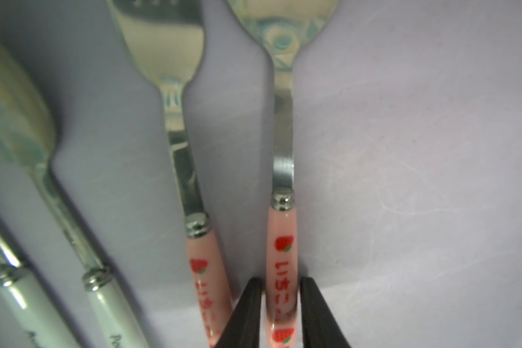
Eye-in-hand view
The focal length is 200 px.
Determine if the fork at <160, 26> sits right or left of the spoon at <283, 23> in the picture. left
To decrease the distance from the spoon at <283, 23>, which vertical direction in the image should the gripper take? up
